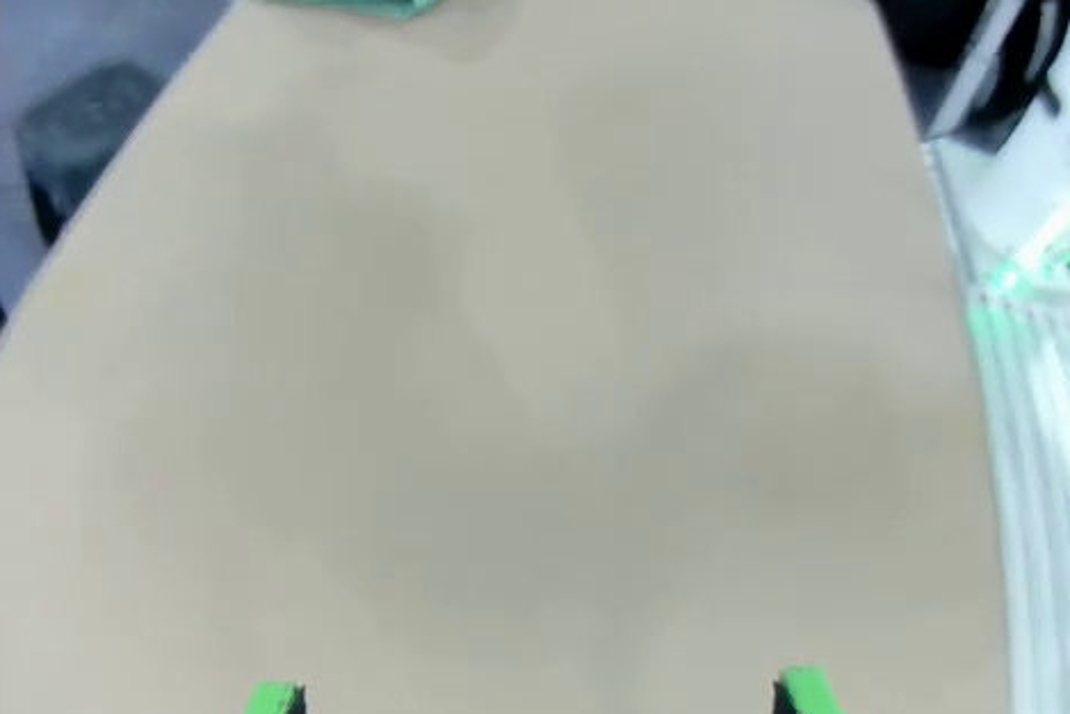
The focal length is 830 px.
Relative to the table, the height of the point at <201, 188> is 0 mm.
